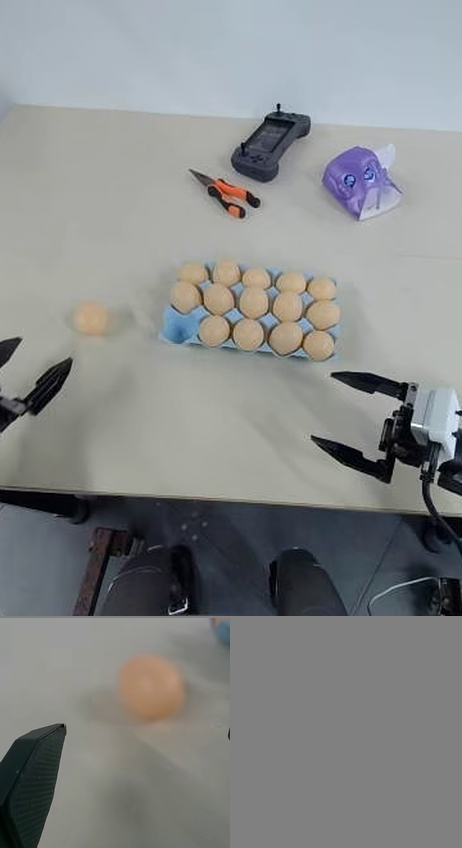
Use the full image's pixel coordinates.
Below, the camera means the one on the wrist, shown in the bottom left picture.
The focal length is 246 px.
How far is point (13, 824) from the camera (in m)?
0.06
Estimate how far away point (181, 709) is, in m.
0.18
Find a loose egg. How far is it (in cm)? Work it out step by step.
Position in the image: (151, 686)
Opposite edges: (118, 688), (184, 688)
Size in pixels = 184 - 118 = 66 px
Real size ≈ 4.3 cm
Depth = focal length * real size / size in pixels = 246 * 4.3 / 66 = 16.0 cm
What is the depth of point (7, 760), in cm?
6.8
